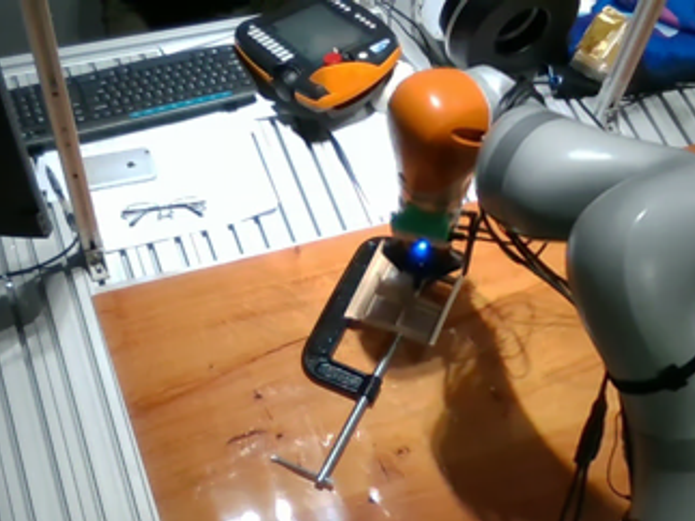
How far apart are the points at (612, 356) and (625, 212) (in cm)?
13.9
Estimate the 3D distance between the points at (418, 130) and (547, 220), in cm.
22.6
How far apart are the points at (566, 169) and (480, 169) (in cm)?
10.8
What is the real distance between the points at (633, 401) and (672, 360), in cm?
7.4
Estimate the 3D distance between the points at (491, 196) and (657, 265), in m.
0.260
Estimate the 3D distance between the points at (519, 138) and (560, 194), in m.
0.079
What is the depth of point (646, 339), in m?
0.887
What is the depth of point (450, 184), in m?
1.241
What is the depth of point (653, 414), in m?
0.939
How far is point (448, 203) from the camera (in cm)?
129.4
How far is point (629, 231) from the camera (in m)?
0.860
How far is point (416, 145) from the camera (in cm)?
117.7
